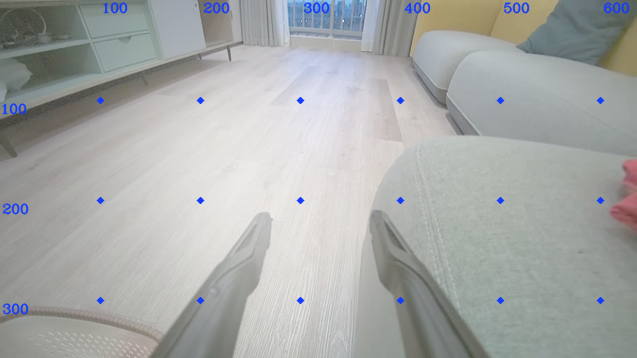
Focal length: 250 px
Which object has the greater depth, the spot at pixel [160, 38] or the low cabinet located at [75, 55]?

The spot at pixel [160, 38].

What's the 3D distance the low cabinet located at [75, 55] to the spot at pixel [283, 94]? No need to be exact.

3 feet.

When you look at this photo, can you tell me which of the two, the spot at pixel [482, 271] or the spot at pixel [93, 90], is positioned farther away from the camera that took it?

The spot at pixel [93, 90].

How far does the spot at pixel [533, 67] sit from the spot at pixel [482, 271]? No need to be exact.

3 feet.

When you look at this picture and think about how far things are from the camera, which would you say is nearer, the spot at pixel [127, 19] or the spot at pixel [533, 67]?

The spot at pixel [533, 67].

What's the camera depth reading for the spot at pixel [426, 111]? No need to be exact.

5 feet.

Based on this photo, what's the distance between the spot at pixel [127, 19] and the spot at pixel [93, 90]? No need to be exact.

2 feet.

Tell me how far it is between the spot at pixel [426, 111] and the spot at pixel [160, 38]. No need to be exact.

5 feet.

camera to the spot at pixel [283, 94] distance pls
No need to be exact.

5 feet.

